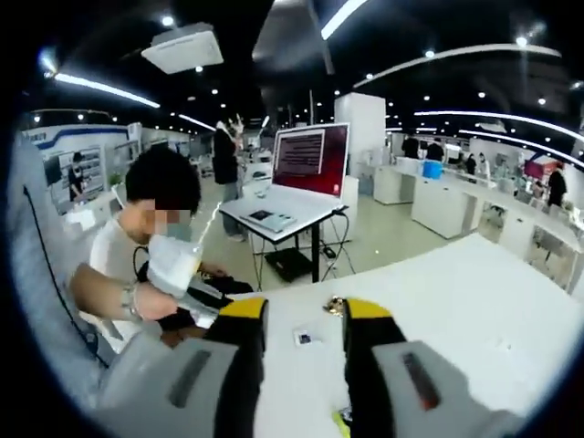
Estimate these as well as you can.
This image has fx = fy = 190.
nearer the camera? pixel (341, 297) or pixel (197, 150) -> pixel (341, 297)
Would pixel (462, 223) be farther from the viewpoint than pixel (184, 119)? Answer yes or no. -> no
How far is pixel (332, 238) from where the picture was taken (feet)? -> 7.2 ft
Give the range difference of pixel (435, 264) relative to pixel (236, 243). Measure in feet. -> -5.6 ft
